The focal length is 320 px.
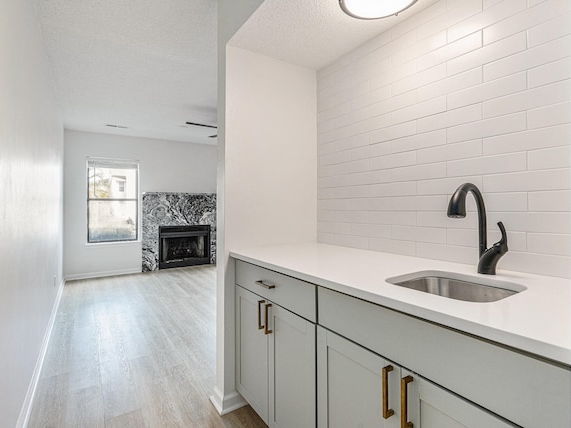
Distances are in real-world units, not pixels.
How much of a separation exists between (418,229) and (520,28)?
93 centimetres

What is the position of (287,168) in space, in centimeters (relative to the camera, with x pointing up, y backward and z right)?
(31, -217, 1)

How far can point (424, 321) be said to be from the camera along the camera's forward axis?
882 millimetres

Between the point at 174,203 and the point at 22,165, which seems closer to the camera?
the point at 22,165

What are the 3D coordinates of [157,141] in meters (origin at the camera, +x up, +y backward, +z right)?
(1.38, -6.07, -2.43)

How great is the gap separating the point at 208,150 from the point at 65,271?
3.34 m

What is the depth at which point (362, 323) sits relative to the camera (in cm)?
108

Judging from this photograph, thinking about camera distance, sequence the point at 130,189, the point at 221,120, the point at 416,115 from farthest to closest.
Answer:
the point at 130,189, the point at 221,120, the point at 416,115

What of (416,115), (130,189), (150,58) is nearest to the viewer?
(416,115)

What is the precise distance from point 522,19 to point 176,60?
255 centimetres

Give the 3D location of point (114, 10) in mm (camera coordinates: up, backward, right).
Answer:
(1340, -2100, -1126)

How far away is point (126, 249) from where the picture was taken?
18.9 ft

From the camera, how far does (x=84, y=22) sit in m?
2.24

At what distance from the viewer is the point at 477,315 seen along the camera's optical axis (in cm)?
77

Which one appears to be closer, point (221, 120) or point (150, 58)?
point (221, 120)

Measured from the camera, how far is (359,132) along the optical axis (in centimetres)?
197

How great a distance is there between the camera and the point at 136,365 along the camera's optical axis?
2407mm

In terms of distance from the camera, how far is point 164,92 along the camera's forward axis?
3639mm

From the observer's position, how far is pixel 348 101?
2.04m

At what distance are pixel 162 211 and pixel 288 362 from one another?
5.14m

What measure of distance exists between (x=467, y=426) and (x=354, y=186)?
4.65ft

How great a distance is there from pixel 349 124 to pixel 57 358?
2826 millimetres

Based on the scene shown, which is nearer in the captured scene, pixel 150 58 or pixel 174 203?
pixel 150 58
